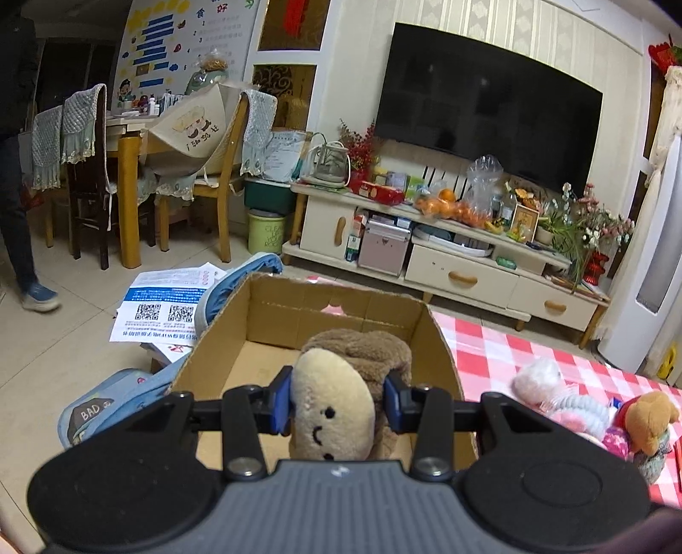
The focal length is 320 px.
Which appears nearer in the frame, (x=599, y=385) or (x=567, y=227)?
(x=599, y=385)

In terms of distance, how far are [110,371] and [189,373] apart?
805 millimetres

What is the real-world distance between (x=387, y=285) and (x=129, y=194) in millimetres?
1238

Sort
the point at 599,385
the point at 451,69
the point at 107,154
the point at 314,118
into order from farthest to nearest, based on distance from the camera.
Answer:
the point at 314,118
the point at 451,69
the point at 107,154
the point at 599,385

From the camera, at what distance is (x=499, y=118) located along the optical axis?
116.5 cm

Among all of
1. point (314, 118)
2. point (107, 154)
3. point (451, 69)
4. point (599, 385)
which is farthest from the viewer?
point (314, 118)

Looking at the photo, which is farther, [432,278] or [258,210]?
[258,210]

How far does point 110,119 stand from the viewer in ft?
2.979

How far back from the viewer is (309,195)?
53.74 inches

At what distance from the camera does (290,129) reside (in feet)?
4.910

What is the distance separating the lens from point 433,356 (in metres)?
0.281

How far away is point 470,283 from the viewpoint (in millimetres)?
1311

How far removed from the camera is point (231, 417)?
0.256 feet

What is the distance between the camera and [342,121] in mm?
1423

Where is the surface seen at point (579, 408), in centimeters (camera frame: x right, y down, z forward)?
(25.4, 11.8, 25.0)

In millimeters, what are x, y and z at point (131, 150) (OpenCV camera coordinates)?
(-853, -598, 1002)

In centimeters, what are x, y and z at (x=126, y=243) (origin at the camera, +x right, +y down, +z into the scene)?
(-94.4, -23.3, 117.2)

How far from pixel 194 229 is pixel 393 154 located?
3.933ft

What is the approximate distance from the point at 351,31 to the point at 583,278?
172.2 cm

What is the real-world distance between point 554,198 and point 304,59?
1.446m

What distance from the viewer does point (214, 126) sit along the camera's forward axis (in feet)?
3.646

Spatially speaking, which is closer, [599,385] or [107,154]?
[599,385]

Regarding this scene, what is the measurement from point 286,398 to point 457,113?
4.987 feet
